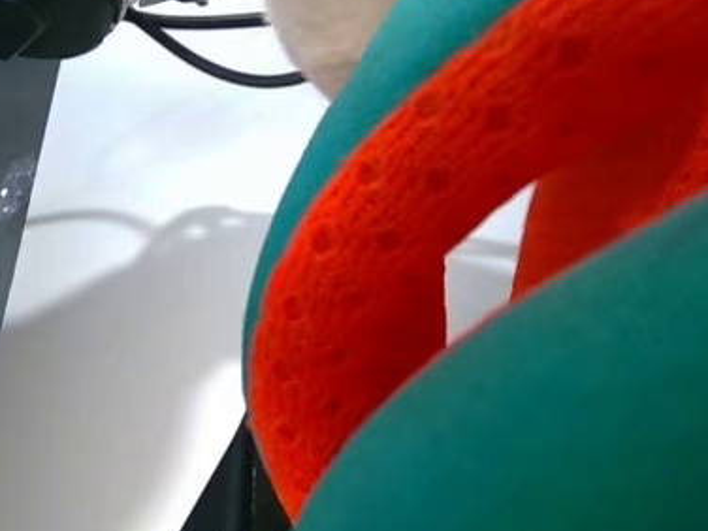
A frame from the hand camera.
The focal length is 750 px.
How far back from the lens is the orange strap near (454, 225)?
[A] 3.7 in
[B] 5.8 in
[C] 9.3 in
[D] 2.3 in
[D] 2.3 in
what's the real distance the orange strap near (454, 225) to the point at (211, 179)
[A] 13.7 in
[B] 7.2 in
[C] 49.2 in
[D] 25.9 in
[A] 13.7 in
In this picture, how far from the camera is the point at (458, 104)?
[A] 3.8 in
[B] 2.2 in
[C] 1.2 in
[B] 2.2 in
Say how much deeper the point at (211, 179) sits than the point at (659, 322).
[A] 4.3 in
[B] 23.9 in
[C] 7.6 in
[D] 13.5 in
[D] 13.5 in
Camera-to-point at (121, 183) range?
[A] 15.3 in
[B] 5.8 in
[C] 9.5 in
[A] 15.3 in
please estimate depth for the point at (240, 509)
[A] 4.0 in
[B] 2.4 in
[B] 2.4 in
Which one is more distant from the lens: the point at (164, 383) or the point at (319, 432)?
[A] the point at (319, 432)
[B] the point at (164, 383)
[B] the point at (164, 383)
